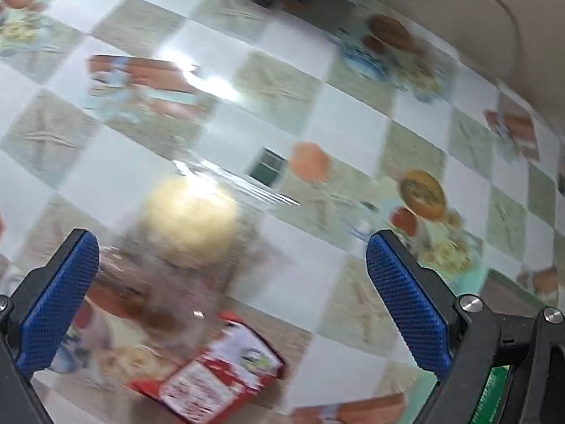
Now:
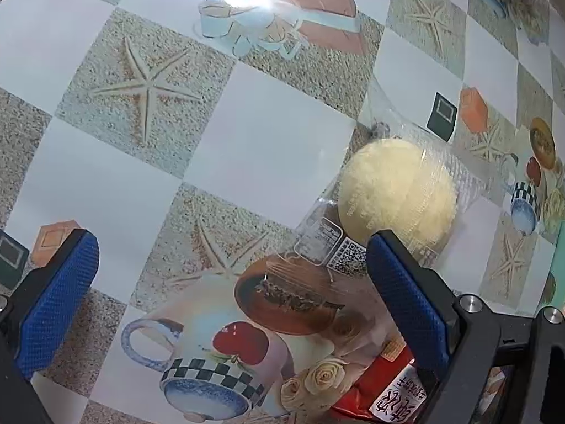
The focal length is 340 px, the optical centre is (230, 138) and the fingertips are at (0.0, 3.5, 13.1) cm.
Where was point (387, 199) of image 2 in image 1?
[161, 223]
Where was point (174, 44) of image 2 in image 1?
[68, 111]
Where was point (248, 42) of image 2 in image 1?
[111, 112]
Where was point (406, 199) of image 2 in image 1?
[173, 226]
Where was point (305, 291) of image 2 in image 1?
[124, 282]
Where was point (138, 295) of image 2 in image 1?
[18, 258]
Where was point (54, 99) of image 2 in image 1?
out of view
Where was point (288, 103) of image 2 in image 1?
[129, 151]
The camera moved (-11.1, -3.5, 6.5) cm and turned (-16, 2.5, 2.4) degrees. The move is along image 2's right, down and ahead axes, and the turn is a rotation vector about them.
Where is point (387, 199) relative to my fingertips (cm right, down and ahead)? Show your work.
In image 1: (161, 223)
Lens distortion: too large to triangulate
Depth ≈ 12.1 cm
Right of the camera ≈ 6.1 cm
Down from the camera ≈ 2.4 cm
Offset = (right, down, depth) − fingertips = (6.1, 2.4, 12.1) − (0.0, 3.5, 13.1) = (6.1, -1.1, -1.0) cm
Would the fingertips close on that exact spot? no
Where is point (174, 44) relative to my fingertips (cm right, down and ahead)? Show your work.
In image 1: (68, 111)
Lens distortion: too large to triangulate
Depth ≈ 15.6 cm
Right of the camera ≈ -2.7 cm
Down from the camera ≈ -4.5 cm
Offset = (right, down, depth) − fingertips = (-2.7, -4.5, 15.6) − (0.0, 3.5, 13.1) = (-2.7, -8.0, 2.5) cm
Would the fingertips close on that exact spot? no
